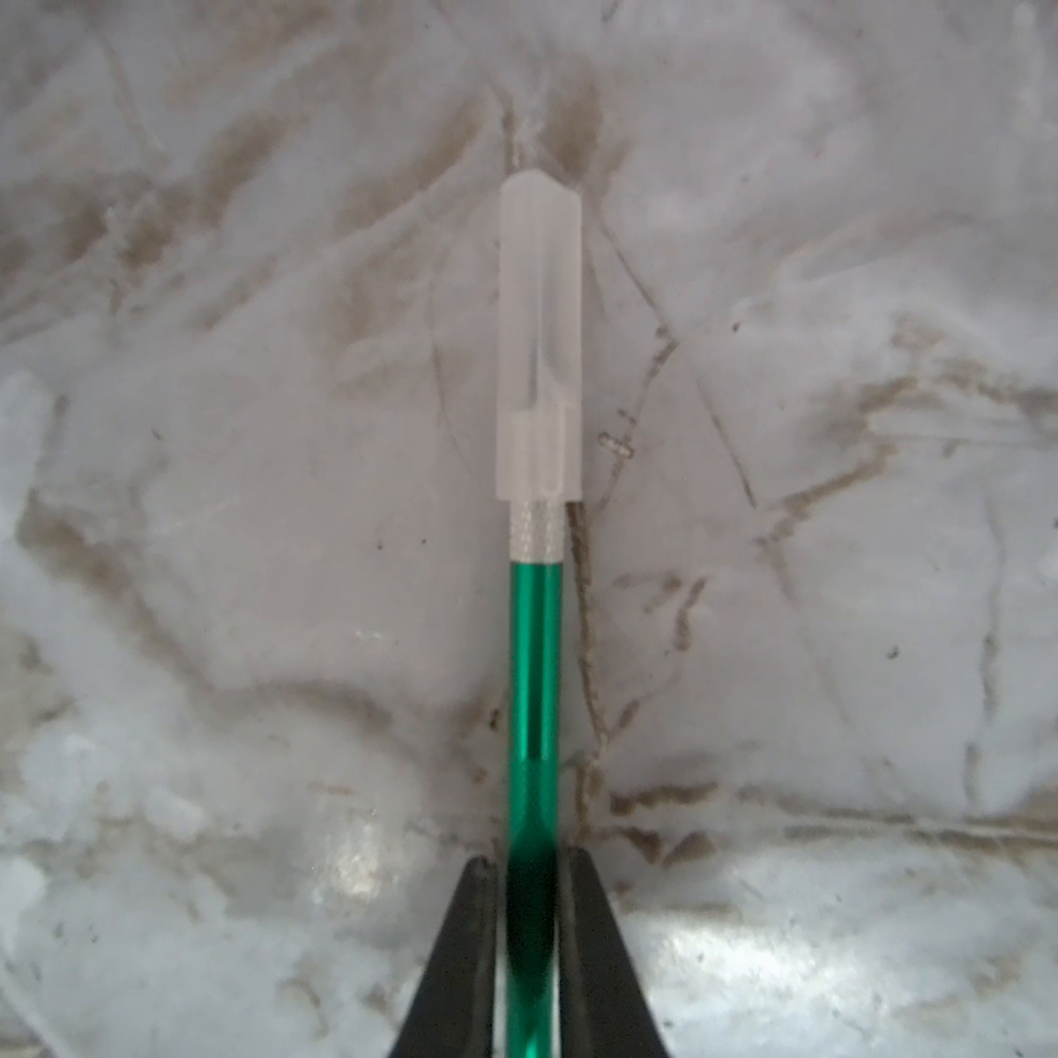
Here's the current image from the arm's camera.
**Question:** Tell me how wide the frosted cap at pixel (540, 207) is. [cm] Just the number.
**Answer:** 1.2

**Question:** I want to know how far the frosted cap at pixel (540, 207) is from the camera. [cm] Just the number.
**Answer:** 8.8

